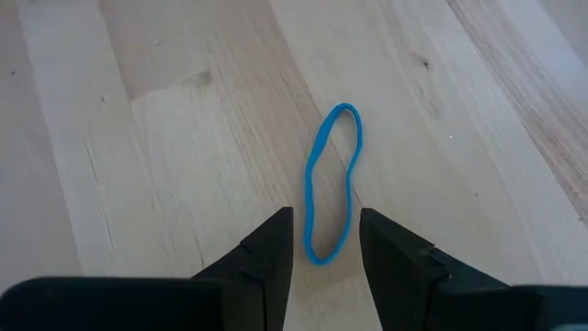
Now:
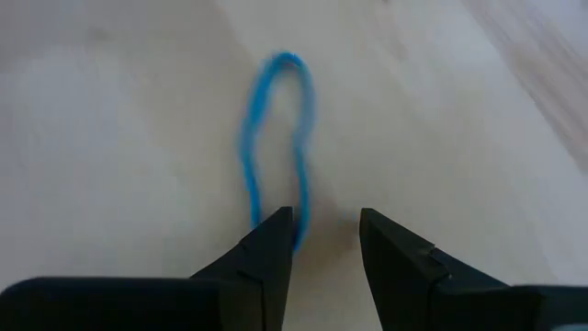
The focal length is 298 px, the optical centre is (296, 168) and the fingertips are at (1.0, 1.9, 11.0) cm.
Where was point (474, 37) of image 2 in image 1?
[495, 97]
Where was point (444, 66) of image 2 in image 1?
[468, 120]
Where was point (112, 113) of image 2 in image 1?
[207, 139]
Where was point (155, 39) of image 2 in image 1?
[246, 84]
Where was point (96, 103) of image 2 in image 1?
[196, 130]
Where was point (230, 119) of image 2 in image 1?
[297, 151]
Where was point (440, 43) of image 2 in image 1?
[467, 101]
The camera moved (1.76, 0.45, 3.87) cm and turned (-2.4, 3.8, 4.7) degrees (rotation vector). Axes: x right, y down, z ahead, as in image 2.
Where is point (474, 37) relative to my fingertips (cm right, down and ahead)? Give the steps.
Same point in image 1: (495, 97)
Lens distortion: small
With the camera's turn undone = (495, 97) rotated by (2.4, -3.8, -4.7) degrees = (463, 72)
Disparity in y = 72 − 37 = 35 px
Pixels from centre = 72 − 168 = -96 px
Depth = (focal length × move down − pixels from centre × move ahead) ÷ disparity = (298 × 0.45 − (-96) × 3.87) ÷ 35 = (134.1 − (-371.52)) ÷ 35 = 505.62 ÷ 35 = 14.4 cm
Right of the camera ≈ 8.7 cm
Down from the camera ≈ -6.5 cm
Offset = (right, down, depth) − fingertips = (8.7, -6.5, 14.4) − (1.0, 1.9, 11.0) = (7.7, -8.4, 3.4) cm
Between the fingers? no
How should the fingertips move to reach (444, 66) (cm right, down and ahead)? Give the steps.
Same point in image 1: (468, 120)
Lens distortion: small
With the camera's turn undone = (468, 120) rotated by (2.4, -3.8, -4.7) degrees = (439, 96)
Disparity in y = 96 − 66 = 30 px
Pixels from centre = 96 − 168 = -72 px
Depth = (focal length × move down − pixels from centre × move ahead) ÷ disparity = (298 × 0.45 − (-72) × 3.87) ÷ 30 = (134.1 − (-278.64)) ÷ 30 = 412.74 ÷ 30 = 13.8 cm
Right of the camera = (x − centre x) × depth ÷ focal length = (444 − 296) × 13.8 ÷ 298 = 6.9 cm
Down from the camera = (y − centre y) × depth ÷ focal length = (66 − 168) × 13.8 ÷ 298 = -4.7 cm
Offset = (right, down, depth) − fingertips = (6.9, -4.7, 13.8) − (1.0, 1.9, 11.0) = (5.9, -6.6, 2.8) cm
Between the fingers? no
